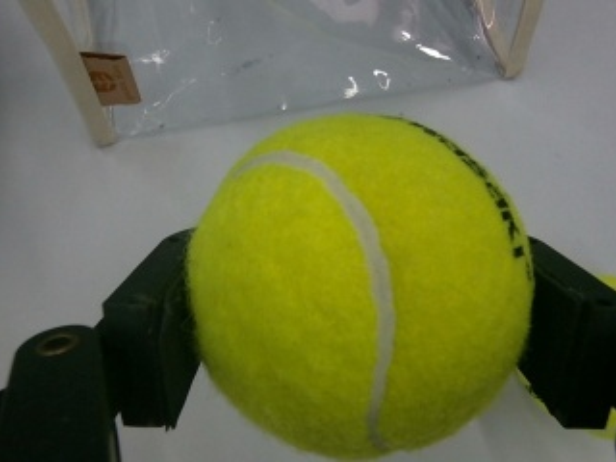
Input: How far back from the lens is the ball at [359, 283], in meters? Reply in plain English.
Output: The range from the camera to the ball at [359, 283] is 0.060 meters.
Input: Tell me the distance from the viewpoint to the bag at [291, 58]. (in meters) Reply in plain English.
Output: Looking through the camera, the bag at [291, 58] is about 0.247 meters away.
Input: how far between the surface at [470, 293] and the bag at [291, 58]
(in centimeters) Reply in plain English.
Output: distance from the surface at [470, 293] to the bag at [291, 58] is roughly 21.8 centimeters
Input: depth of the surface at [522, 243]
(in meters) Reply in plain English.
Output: The surface at [522, 243] sits 0.071 meters from the camera.
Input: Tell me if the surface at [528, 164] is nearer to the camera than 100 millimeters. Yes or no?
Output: No.
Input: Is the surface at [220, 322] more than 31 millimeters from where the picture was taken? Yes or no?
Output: Yes.
